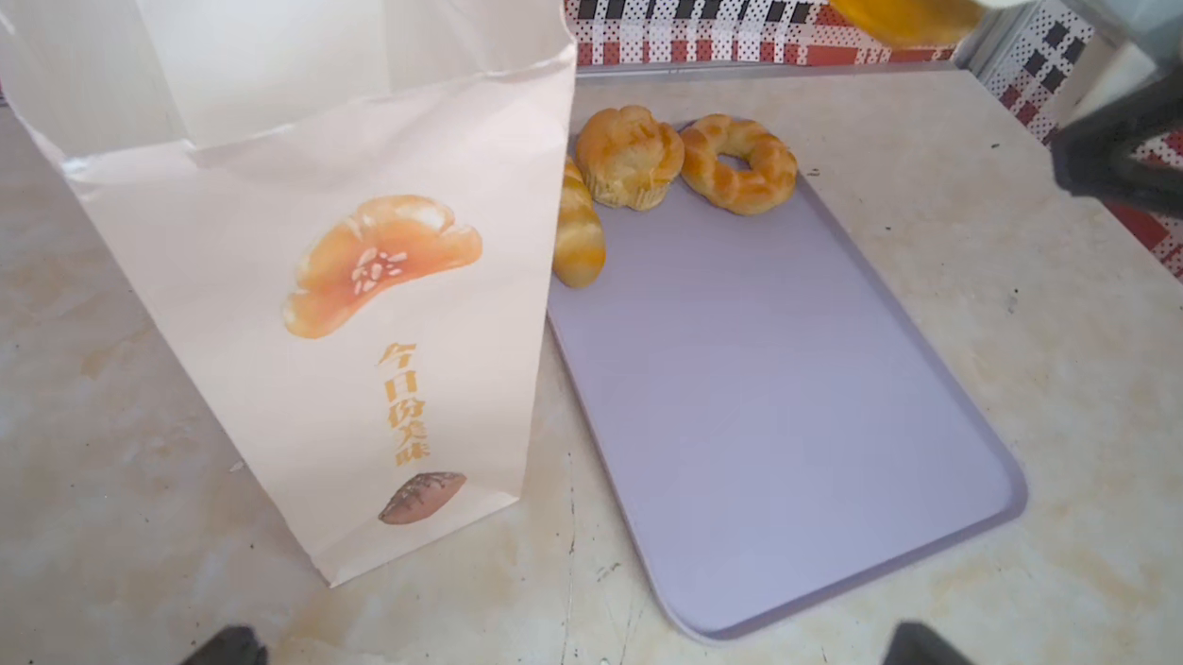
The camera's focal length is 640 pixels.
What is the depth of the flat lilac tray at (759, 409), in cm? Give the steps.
Actual size ≈ 30.4 cm
Edges: (689, 185), (859, 584)
Size in the image = sqrt((859 - 689)^2 + (584 - 185)^2) = 434 px
Distance from the camera = focal length * actual size / size in the image = 640 * 30.4 / 434 = 44.8 cm
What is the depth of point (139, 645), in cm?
29.7
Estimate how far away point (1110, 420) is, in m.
0.469
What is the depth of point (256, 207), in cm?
14.2
